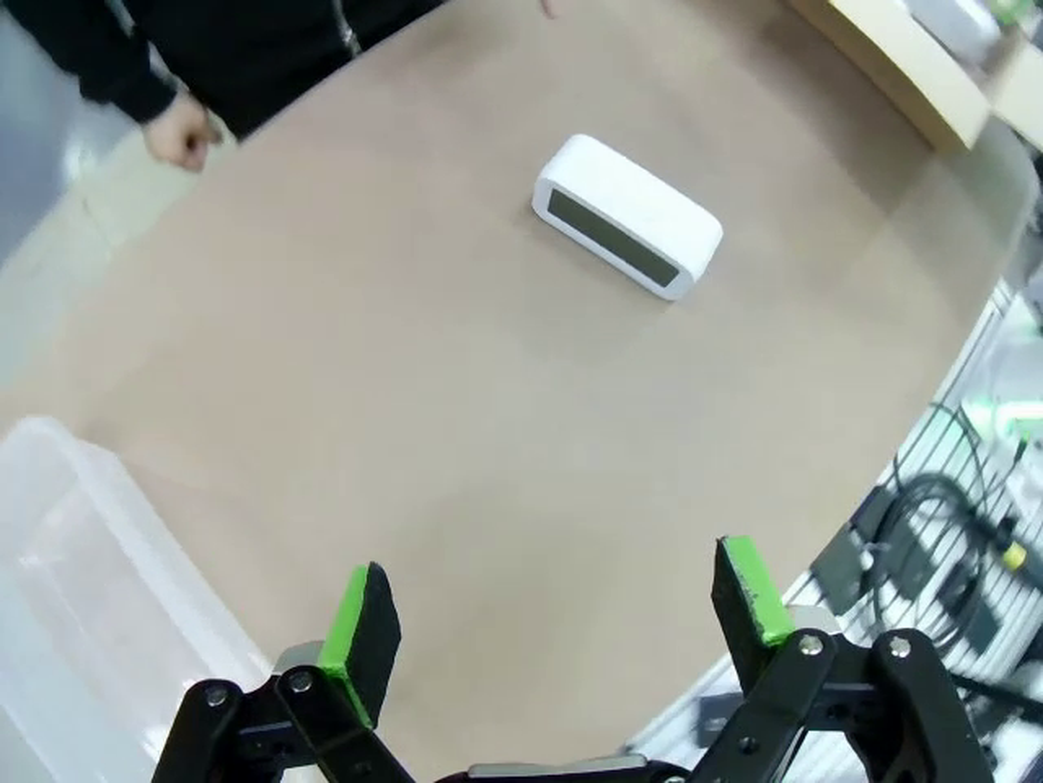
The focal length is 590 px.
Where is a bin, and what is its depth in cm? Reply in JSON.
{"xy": [82, 604], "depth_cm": 38.9}
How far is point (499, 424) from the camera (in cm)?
43.5
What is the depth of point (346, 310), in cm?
43.7
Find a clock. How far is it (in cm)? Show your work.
Pixel: (628, 219)
Opposite edges: (547, 163), (705, 268)
Size in pixels = sqrt((705 - 547)^2 + (268 - 163)^2) = 190 px
Actual size: about 13.2 cm
Depth = focal length * actual size / size in pixels = 590 * 13.2 / 190 = 41.0 cm
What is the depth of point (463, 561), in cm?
42.1
